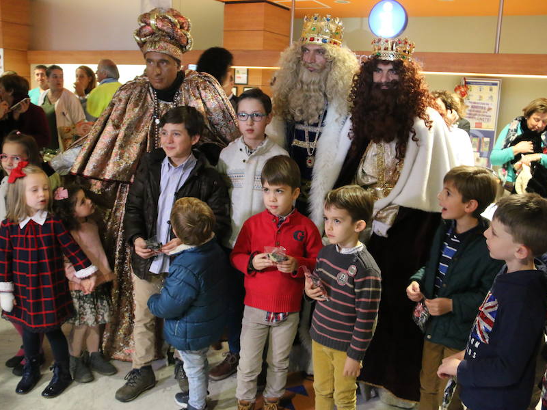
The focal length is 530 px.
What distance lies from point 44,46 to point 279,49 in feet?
15.4

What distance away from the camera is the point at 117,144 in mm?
3387

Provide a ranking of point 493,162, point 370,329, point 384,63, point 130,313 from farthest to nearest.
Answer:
point 493,162 > point 130,313 > point 384,63 > point 370,329

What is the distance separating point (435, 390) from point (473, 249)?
0.78 m

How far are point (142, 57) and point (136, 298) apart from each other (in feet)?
14.2

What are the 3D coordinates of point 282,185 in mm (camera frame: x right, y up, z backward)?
(44, 100, -2715)

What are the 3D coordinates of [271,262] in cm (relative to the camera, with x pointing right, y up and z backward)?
(-1, -29, -265)

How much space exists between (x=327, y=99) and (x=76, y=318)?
6.70 feet

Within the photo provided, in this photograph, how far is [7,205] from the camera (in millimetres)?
2963

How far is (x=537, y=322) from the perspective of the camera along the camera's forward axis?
5.75ft

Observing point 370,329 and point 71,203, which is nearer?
point 370,329

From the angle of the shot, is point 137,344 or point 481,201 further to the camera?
point 137,344

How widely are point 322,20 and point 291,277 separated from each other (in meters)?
1.58

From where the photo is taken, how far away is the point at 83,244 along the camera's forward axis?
3.26 m

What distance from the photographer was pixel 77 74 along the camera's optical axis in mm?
6831

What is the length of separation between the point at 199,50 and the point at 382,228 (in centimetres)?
394

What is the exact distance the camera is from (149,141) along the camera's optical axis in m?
3.40

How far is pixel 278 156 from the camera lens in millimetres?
2765

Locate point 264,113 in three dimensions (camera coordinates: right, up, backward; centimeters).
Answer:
(-5, 52, -299)

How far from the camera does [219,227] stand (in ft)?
9.83

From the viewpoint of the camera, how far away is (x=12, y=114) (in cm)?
447

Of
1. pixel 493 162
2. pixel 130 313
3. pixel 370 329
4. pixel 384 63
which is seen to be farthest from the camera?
pixel 493 162

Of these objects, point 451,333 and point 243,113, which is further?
point 243,113
